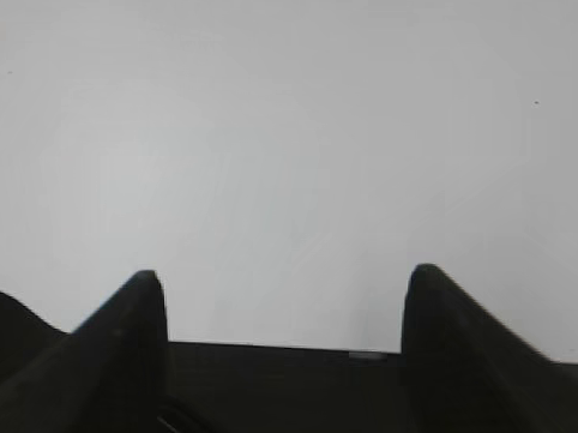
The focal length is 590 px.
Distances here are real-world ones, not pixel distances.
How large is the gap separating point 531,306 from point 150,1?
0.30 m

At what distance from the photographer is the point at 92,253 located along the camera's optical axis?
0.34 m

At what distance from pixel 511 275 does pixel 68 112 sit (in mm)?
281

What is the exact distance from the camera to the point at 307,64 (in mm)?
370

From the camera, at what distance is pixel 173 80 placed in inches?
14.41

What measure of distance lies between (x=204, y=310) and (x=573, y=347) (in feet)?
0.68

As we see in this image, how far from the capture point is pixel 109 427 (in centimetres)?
8.8

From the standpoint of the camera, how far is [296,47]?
373 mm

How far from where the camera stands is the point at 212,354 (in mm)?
336

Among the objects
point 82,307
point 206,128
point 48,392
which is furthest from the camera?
point 206,128

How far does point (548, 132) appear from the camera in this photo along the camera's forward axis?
362mm

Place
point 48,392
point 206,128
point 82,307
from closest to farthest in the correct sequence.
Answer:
point 48,392, point 82,307, point 206,128

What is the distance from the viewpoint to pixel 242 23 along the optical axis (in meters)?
0.38

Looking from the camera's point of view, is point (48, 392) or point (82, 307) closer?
point (48, 392)

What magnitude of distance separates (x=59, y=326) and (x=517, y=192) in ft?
0.90

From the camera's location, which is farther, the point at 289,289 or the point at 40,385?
the point at 289,289

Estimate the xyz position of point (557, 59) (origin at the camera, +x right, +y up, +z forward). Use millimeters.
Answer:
(171, 101, 374)

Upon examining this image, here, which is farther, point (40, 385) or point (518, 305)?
point (518, 305)

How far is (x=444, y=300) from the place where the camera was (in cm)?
10.2

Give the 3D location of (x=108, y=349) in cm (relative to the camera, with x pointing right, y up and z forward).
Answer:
(-2.7, -2.0, 8.8)

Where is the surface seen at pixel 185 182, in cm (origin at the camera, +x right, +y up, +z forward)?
(-6.2, 2.0, 35.1)

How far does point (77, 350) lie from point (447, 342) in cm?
5.7

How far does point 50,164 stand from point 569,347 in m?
0.32
